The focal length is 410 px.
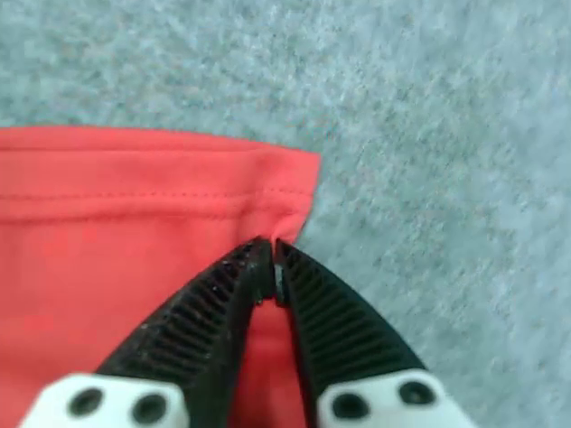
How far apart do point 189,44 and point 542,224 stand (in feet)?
0.469

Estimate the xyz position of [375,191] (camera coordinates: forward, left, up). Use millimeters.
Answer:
(140, -31, 8)

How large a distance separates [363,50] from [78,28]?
0.088m

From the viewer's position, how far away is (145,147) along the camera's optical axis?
0.398 ft

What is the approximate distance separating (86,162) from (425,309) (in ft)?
0.400

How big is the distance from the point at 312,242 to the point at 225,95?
55mm

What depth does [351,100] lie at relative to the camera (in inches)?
5.38

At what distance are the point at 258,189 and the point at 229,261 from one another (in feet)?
0.084

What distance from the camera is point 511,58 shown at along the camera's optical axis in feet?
0.500

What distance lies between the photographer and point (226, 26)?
126 millimetres

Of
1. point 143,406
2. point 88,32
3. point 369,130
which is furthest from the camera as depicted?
point 369,130

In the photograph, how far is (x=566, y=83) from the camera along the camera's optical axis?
160 mm

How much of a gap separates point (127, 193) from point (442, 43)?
0.117m

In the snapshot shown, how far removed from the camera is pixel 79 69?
118mm

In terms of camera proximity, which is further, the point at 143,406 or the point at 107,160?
the point at 107,160

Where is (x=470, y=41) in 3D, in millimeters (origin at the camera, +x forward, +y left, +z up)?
(147, -66, 61)

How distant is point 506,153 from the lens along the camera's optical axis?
0.154 meters

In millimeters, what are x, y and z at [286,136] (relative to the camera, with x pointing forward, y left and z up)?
(133, 0, 25)

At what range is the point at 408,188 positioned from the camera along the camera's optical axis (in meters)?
0.143

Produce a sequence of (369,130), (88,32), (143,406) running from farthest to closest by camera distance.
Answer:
(369,130), (88,32), (143,406)

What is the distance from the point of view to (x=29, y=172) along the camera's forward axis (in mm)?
117

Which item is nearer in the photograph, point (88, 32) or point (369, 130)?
point (88, 32)
